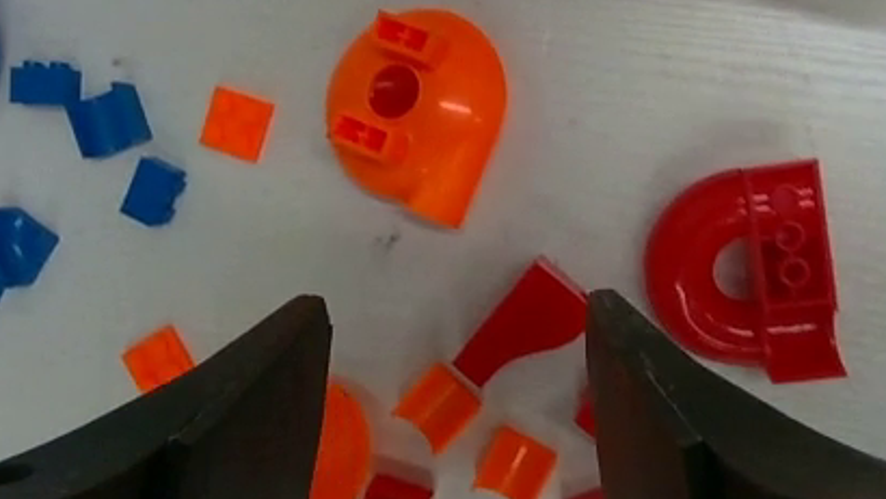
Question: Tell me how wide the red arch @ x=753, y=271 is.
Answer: Probably around 0.042 meters.

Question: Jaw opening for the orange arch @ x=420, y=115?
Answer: About 0.042 meters across.

